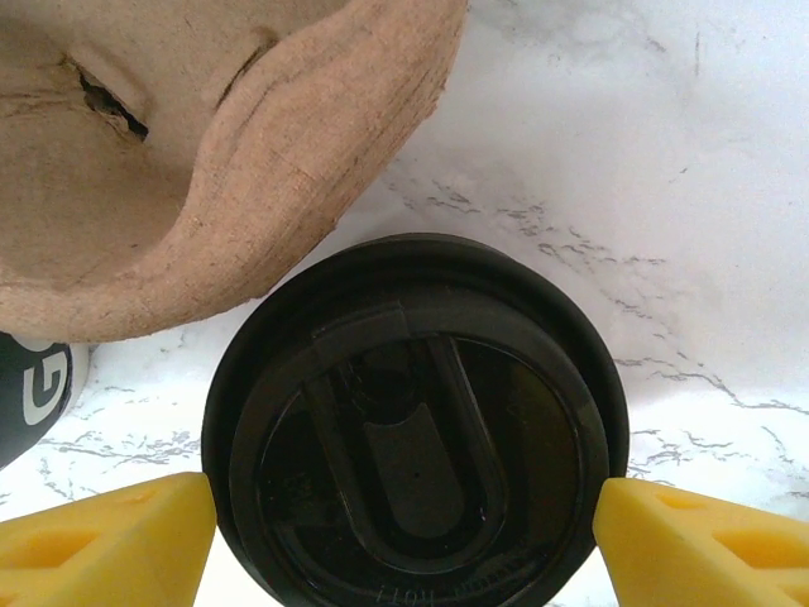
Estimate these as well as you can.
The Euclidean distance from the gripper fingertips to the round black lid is 0.6 inches.
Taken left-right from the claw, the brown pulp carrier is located 1.0 inches left.
